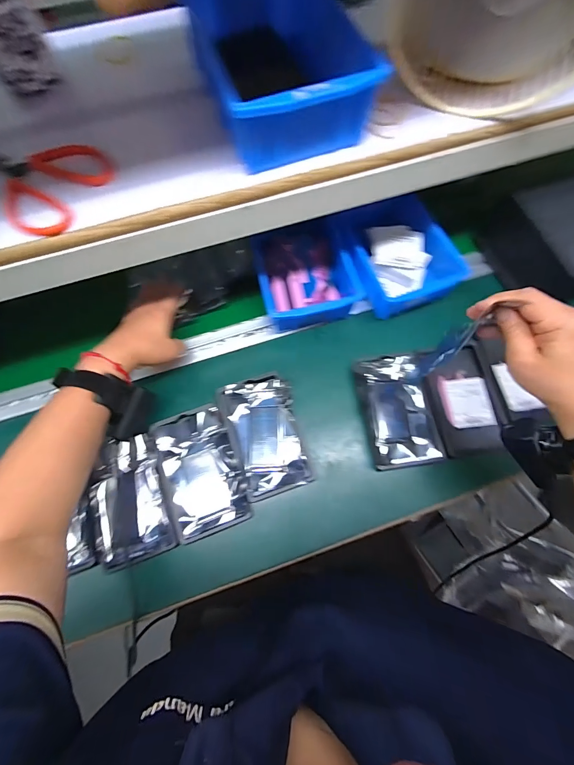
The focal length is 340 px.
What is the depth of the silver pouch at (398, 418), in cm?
47.0
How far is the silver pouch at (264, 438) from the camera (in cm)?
45.8
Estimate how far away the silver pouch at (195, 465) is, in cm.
44.2
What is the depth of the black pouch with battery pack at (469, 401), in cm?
48.3
